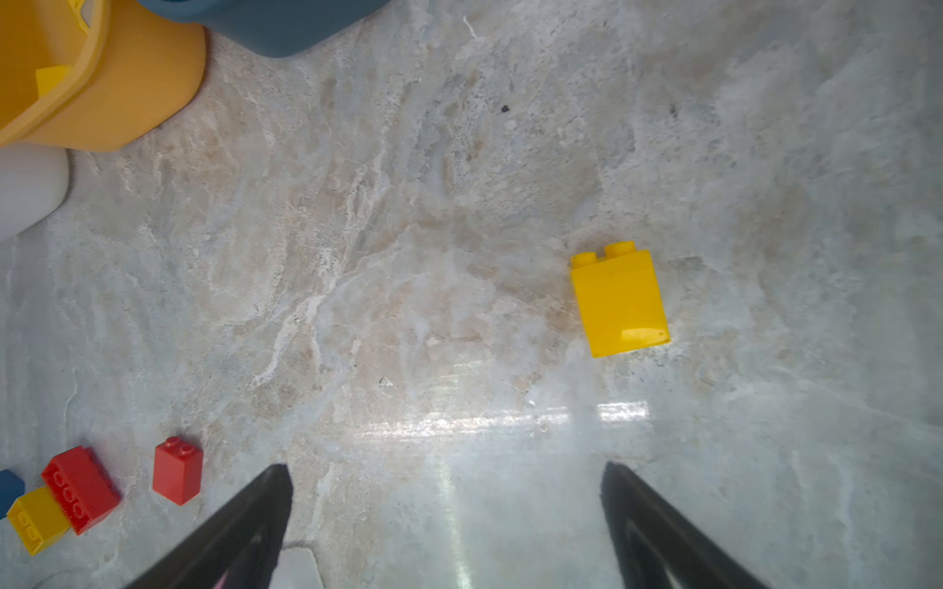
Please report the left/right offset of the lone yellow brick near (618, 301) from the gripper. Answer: right by 7.5 cm
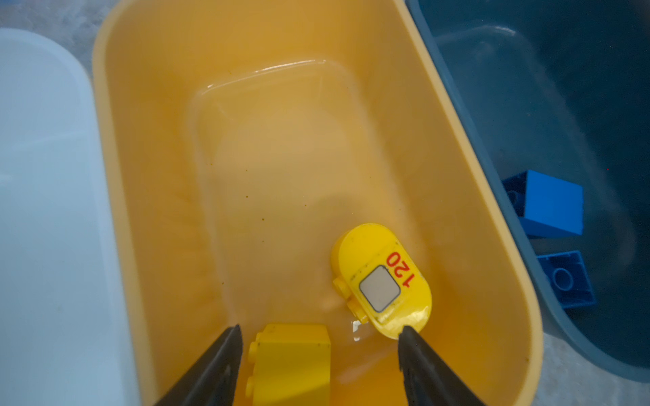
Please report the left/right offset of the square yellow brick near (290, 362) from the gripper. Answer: left by 1.4 cm
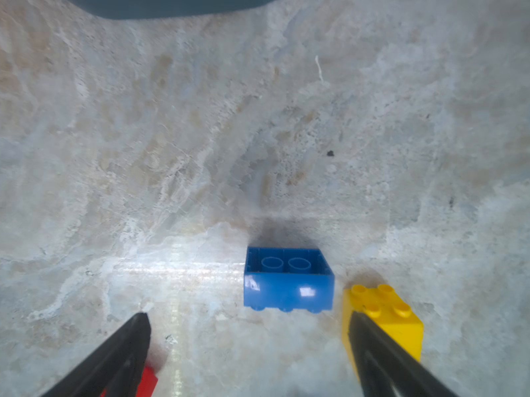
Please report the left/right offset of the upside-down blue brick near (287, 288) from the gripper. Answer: right by 2.1 cm
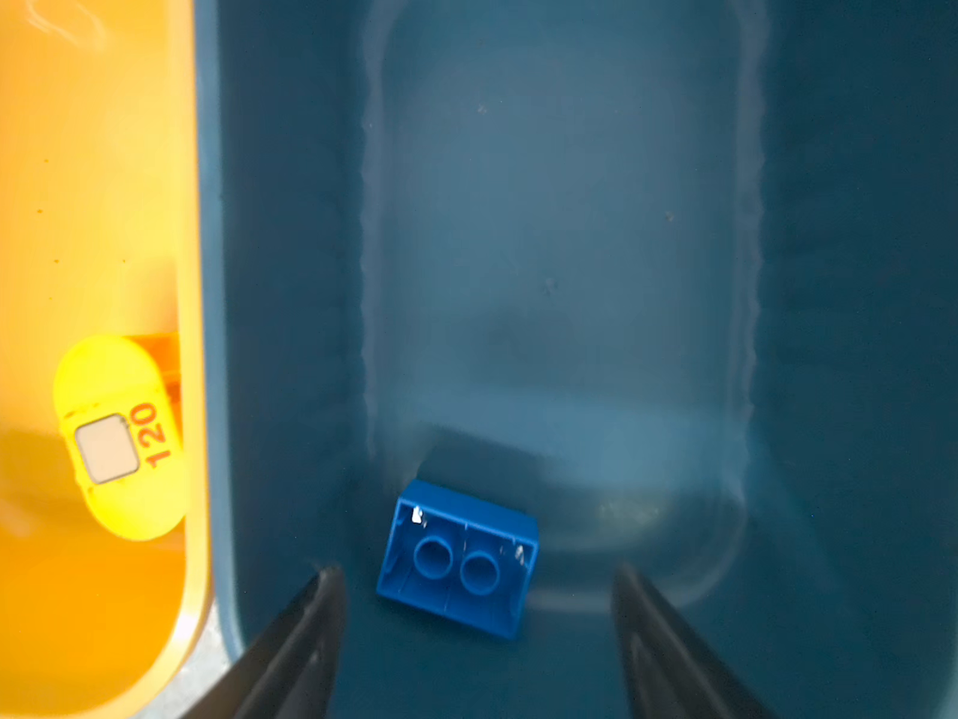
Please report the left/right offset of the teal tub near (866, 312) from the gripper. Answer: right by 10.1 cm
